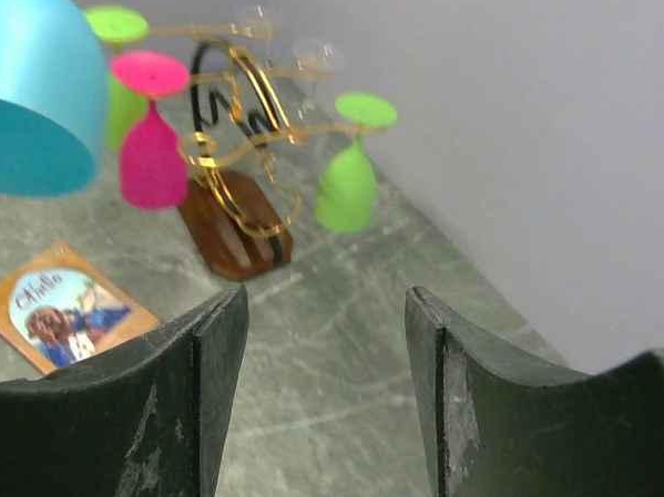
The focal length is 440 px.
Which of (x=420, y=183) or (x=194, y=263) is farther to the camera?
(x=420, y=183)

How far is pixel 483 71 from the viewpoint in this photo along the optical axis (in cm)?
60.3

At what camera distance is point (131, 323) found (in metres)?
0.572

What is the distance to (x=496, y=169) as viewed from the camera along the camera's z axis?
2.144ft

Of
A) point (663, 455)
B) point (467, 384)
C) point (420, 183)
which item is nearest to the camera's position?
point (663, 455)

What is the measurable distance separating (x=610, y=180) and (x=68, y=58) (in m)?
0.567

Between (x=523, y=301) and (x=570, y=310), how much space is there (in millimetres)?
78

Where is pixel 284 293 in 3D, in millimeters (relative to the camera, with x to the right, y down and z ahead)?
(-71, 68, 657)

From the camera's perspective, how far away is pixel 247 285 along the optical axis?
2.141 ft

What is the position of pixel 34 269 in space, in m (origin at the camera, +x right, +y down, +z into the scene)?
(-0.402, 0.028, 0.595)

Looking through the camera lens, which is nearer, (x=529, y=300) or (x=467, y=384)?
(x=467, y=384)

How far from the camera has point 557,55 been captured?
0.515 m

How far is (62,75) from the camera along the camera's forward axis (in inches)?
7.48

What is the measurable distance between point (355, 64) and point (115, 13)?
1.353 feet

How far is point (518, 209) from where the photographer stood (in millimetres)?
649

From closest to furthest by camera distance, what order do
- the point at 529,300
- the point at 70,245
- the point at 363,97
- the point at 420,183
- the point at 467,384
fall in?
the point at 467,384 → the point at 363,97 → the point at 70,245 → the point at 529,300 → the point at 420,183

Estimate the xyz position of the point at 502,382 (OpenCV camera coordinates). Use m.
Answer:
(0.026, 0.020, 0.065)

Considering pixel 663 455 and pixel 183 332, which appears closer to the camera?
pixel 663 455

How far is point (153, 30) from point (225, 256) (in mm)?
480

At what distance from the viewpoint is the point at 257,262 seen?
661 mm

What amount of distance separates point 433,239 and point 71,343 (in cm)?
57.3

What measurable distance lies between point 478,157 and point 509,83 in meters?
0.123

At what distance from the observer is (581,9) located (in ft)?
1.554
